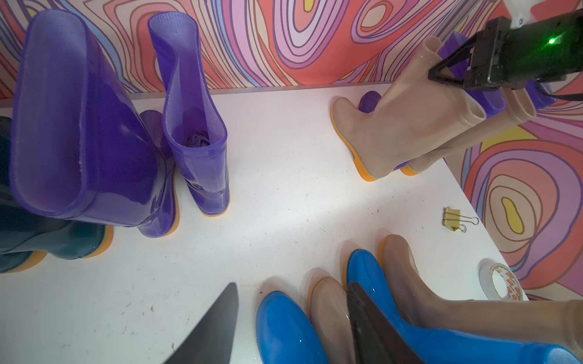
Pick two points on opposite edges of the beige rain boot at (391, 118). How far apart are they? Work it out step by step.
Physical size ≈ 24.5 cm
Opposite edges: (349, 146), (445, 85)
Size in the image = sqrt((445 - 349)^2 + (146 - 85)^2) = 114 px
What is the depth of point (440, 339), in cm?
25.6
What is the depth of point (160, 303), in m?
0.330
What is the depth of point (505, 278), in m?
0.498
